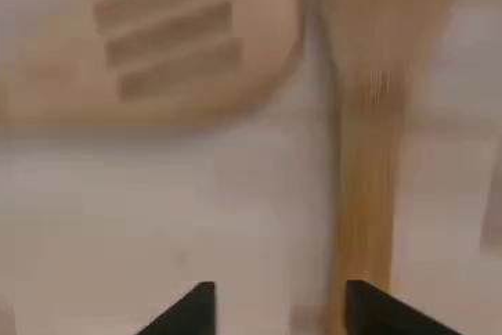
Held up as a printed transparency and seen from its reverse side, which side of the wooden spoon near x=367, y=179 would the slotted spatula near x=161, y=40 be on, left or right? -> right
Sliding the wooden spoon near x=367, y=179 straight sideways in the image until it meets the slotted spatula near x=161, y=40, which direction would it travel: left or right? -> left
